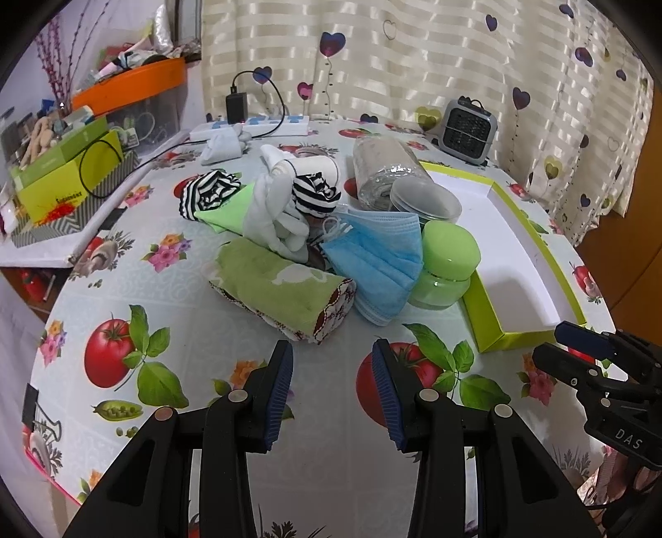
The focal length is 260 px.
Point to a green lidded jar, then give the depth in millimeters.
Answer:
(445,265), 166 millimeters

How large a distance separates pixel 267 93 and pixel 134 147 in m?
0.338

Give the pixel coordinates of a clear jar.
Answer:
(385, 174)

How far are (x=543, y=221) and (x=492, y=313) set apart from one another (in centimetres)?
35.8

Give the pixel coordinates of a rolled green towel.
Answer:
(286, 290)

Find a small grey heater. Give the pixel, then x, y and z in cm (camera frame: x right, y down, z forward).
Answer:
(468, 128), at (29.2, -32.3, 41.2)

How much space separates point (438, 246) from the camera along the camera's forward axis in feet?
0.553

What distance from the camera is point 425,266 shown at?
176 mm

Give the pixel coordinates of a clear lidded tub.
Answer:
(426,205)

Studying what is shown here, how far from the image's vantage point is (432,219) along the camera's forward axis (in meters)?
0.195

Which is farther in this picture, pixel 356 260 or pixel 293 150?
pixel 293 150

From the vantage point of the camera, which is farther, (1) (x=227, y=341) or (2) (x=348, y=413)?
(1) (x=227, y=341)

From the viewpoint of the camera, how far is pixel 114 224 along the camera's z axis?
252 millimetres

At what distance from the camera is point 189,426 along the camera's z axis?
0.065m

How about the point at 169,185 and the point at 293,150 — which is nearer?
the point at 169,185

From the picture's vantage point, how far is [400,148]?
0.269 meters

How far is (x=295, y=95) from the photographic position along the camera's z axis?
0.490 metres

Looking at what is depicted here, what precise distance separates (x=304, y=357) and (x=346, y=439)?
0.064 meters

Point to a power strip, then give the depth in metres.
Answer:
[257,124], 0.428 metres

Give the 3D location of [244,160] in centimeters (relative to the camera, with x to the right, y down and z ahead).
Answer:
(-13.8, -19.4, 36.1)

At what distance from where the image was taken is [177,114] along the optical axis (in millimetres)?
483

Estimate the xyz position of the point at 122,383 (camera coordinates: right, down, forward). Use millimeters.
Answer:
(-162, 80, 137)

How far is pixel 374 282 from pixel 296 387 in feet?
0.300
